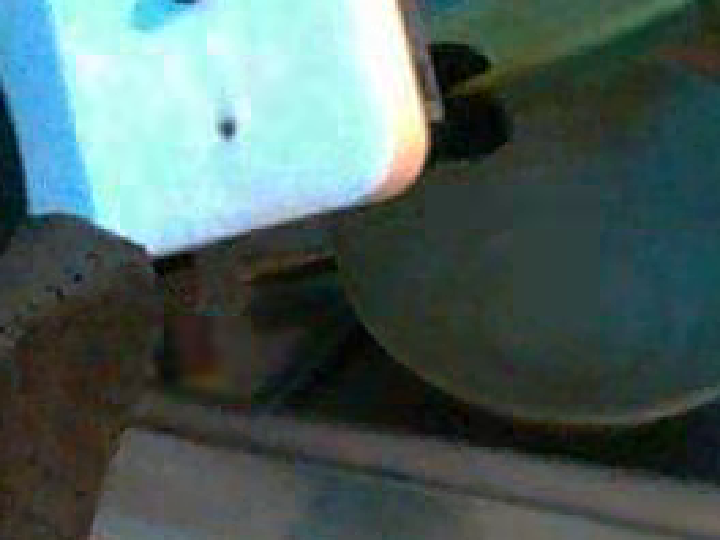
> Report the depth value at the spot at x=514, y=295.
15.1 inches
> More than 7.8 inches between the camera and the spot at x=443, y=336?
yes
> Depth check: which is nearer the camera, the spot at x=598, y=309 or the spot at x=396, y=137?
the spot at x=396, y=137
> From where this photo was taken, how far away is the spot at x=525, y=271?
15.4 inches
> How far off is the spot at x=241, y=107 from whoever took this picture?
5.5 inches
